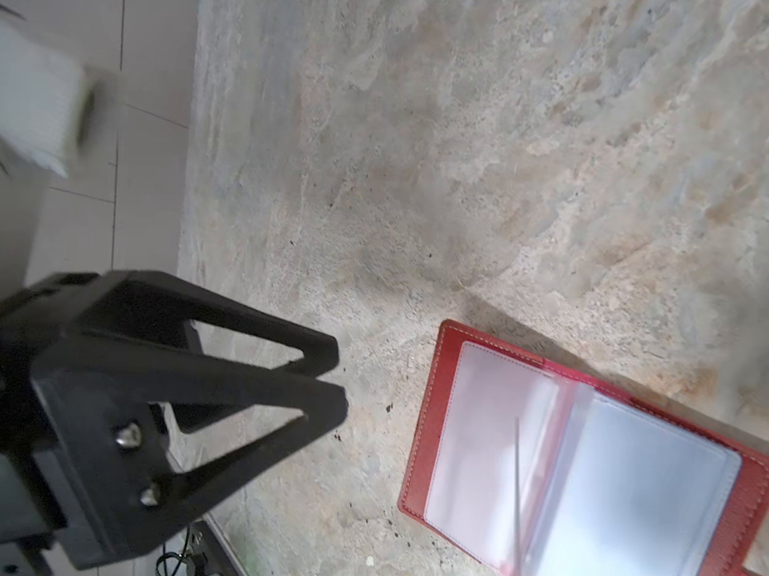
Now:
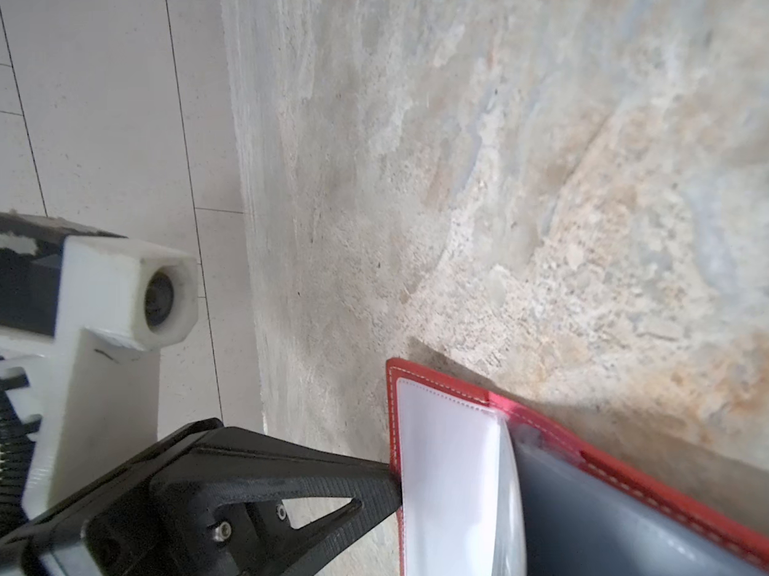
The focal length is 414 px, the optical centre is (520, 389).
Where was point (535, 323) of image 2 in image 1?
[578, 332]
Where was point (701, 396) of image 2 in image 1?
[670, 385]
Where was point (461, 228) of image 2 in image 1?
[528, 259]
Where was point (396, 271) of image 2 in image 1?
[450, 265]
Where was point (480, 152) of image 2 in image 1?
[556, 221]
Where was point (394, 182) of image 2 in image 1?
[465, 204]
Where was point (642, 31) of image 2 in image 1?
[672, 214]
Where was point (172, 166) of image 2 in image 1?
[101, 49]
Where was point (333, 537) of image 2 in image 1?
moved
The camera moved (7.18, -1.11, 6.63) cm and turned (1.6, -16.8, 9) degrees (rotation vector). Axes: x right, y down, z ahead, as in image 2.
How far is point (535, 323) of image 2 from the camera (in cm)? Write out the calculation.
Same point in image 1: (578, 332)
Lens distortion: small
Corrected for the turn = (578, 332) rotated by (-1.6, 16.8, -9) degrees = (700, 320)
Parallax in x = 700 - 535 = 165 px
Pixels from centre = 700 - 520 = 180 px
Depth = (focal length * move right - pixels from centre * move ahead) / parallax = (414 * 7.18 - 180 * 6.63) / 165 = (2972.52 - 1193.4) / 165 = 1779.12 / 165 = 10.8 cm
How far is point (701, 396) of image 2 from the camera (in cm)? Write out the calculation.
Same point in image 1: (670, 385)
Lens distortion: small
Corrected for the turn = (670, 385) rotated by (-1.6, 16.8, -9) degrees = (826, 359)
Parallax in x = 826 - 701 = 125 px
Pixels from centre = 826 - 520 = 306 px
Depth = (focal length * move right - pixels from centre * move ahead) / parallax = (414 * 7.18 - 306 * 6.63) / 125 = (2972.52 - 2028.78) / 125 = 943.74 / 125 = 7.5 cm
